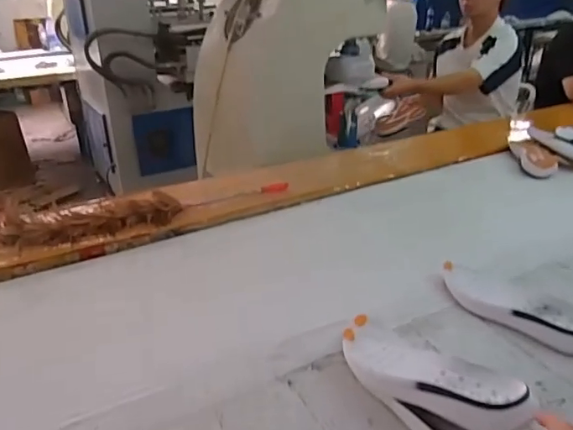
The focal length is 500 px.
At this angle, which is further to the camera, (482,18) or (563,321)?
(482,18)

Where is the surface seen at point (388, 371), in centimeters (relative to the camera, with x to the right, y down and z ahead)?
(15.0, 23.1, 74.1)

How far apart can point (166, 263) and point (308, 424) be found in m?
0.503

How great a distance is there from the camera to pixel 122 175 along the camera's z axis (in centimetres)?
261.4

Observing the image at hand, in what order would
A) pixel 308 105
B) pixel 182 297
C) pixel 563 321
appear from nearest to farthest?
pixel 563 321 → pixel 182 297 → pixel 308 105

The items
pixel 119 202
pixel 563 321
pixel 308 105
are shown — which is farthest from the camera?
pixel 308 105

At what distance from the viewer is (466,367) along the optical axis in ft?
2.339

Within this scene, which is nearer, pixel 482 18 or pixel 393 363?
pixel 393 363

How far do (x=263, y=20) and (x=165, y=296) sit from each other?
893 mm

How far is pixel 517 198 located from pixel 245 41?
2.949 ft

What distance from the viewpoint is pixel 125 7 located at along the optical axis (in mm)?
2315

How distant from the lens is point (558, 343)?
83.1 cm

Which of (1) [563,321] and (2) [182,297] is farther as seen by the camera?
(2) [182,297]

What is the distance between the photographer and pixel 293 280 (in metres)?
0.988

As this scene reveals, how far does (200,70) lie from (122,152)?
1063 millimetres

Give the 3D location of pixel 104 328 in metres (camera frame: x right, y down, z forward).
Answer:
(-0.346, 0.216, 0.931)

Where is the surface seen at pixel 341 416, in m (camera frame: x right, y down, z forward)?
(0.079, 0.290, 0.719)

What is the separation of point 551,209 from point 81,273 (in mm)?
1102

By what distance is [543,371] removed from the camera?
2.588 feet

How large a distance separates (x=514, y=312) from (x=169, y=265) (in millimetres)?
675

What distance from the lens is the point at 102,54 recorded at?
2339 millimetres

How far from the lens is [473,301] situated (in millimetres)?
918

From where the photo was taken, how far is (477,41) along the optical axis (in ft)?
5.745
